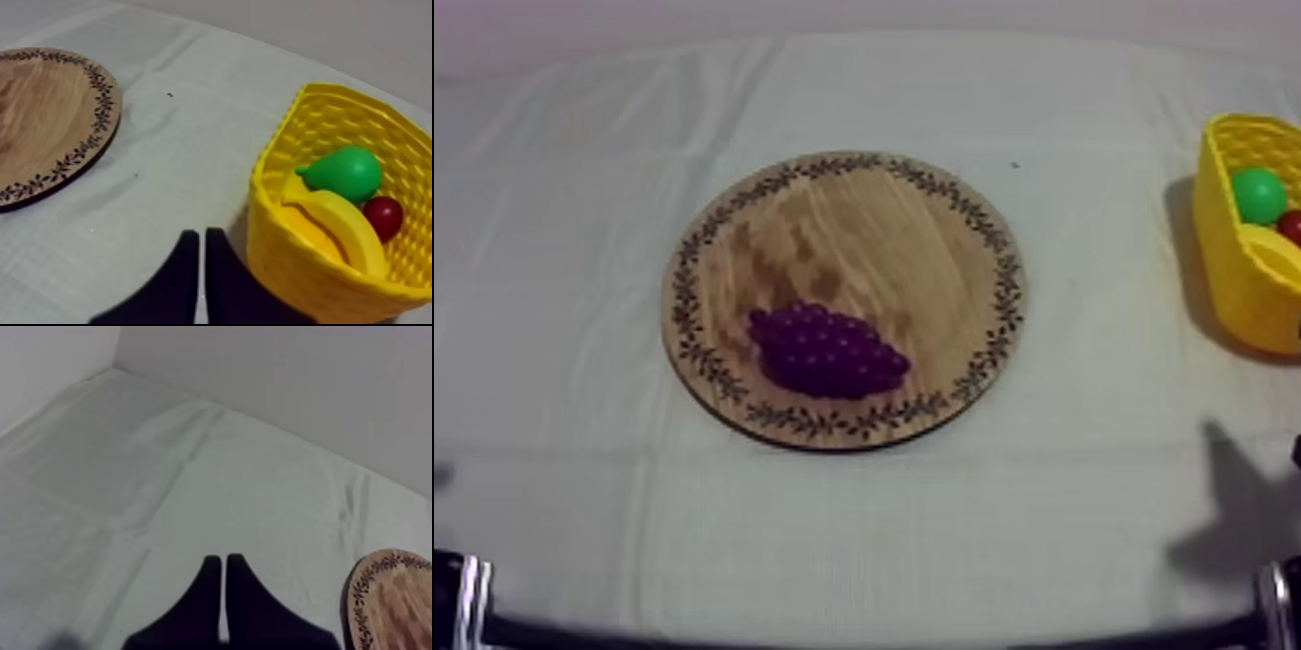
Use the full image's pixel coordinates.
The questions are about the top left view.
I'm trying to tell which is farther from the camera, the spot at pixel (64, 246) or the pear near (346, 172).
The pear near (346, 172)
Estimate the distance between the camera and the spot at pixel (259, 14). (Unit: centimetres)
59.6 cm
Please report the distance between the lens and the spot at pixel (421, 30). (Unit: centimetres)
50.6 cm
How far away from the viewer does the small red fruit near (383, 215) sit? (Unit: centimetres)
32.4 cm
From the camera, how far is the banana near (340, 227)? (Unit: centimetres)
32.0 cm
